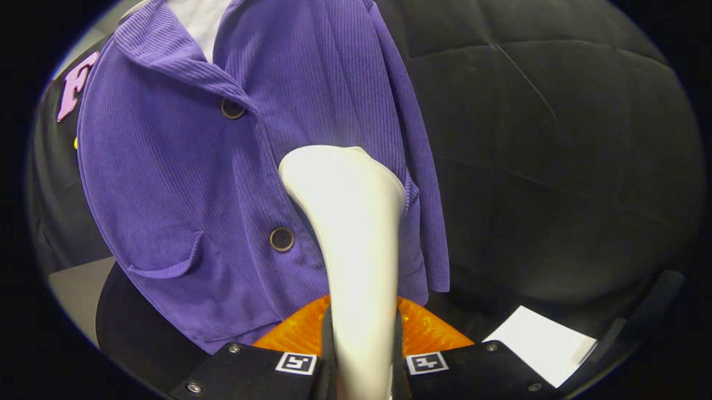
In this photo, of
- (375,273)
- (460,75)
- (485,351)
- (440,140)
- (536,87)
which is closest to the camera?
(485,351)

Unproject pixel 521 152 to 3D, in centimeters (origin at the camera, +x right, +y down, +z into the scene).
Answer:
(38.4, -12.5, 43.6)

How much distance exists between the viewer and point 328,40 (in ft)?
0.476

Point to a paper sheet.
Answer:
(541, 344)

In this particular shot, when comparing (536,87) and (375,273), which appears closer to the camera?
(375,273)

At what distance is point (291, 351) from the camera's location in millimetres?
77

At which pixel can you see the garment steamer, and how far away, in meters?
(352, 244), 0.118 meters

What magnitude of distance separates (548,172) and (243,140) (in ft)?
1.860

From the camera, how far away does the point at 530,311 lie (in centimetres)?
51.1

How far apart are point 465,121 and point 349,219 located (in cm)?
56.5

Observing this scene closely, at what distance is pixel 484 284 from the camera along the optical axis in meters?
0.678

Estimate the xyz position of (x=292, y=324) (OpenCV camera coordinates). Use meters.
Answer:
(-0.033, 0.073, 0.100)

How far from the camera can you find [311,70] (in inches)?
5.85

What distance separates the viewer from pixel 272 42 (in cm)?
13.2

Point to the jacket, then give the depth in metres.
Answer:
(242, 145), 0.148 metres

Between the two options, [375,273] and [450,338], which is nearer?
[450,338]

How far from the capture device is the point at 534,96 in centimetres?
34.4

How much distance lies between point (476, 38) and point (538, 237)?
60.7 cm

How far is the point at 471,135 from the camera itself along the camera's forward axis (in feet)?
1.768

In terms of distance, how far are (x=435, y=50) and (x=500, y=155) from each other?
38.6 cm
